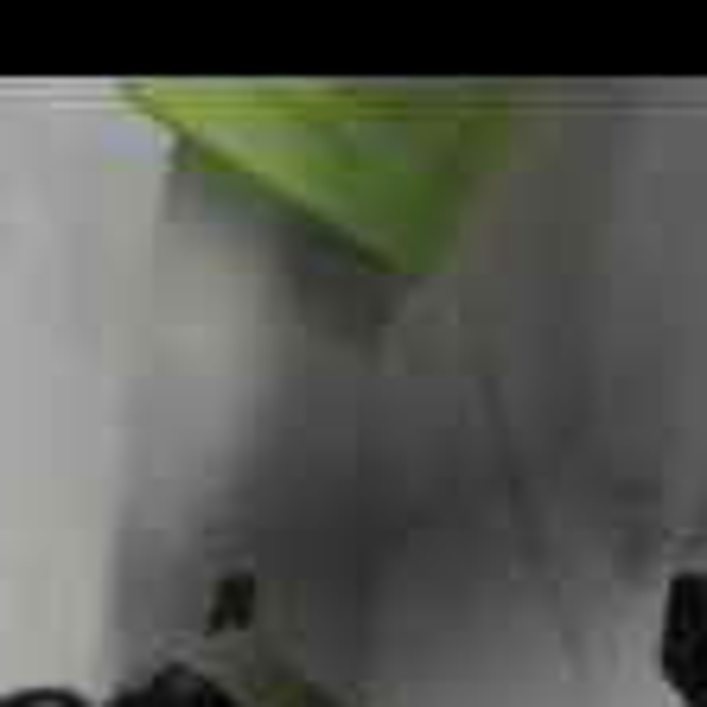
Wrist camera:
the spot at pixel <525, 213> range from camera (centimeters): 17.0
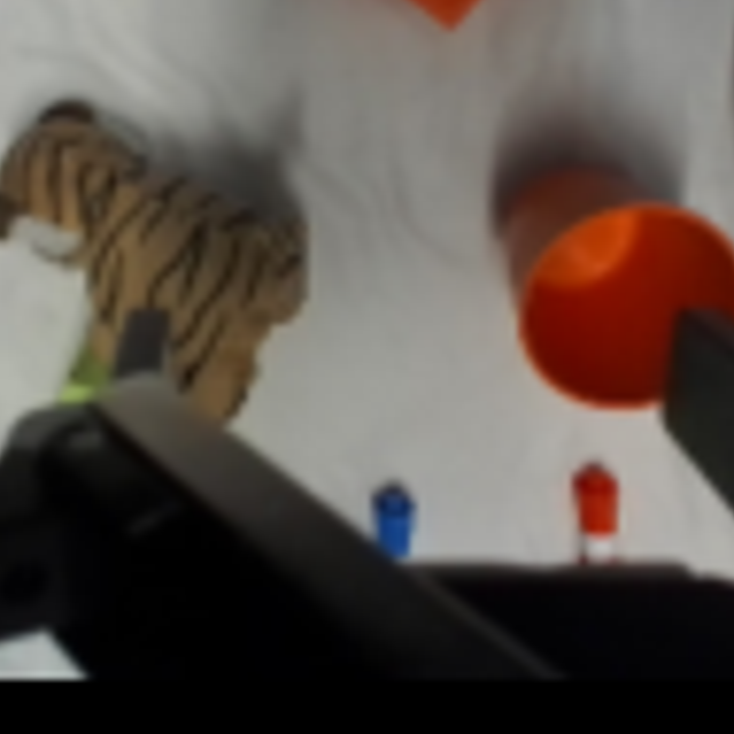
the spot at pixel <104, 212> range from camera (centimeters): 33.7
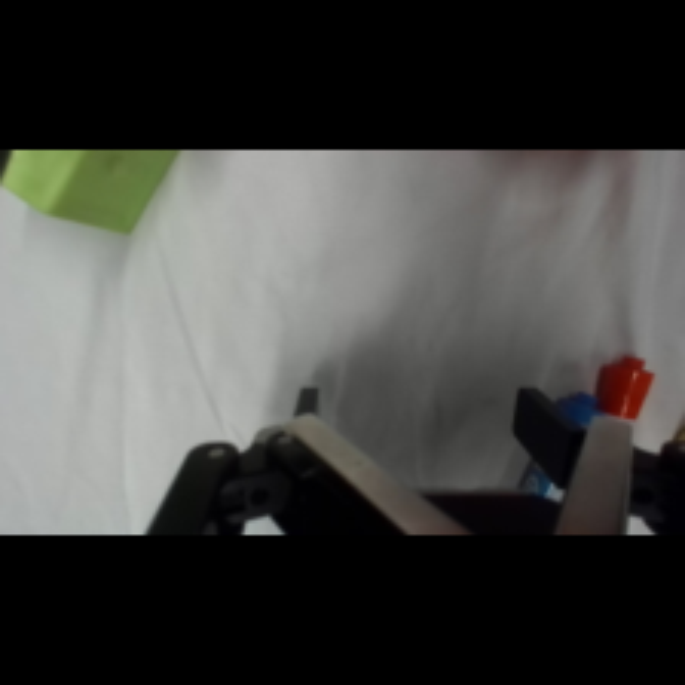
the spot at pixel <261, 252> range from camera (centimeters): 18.2
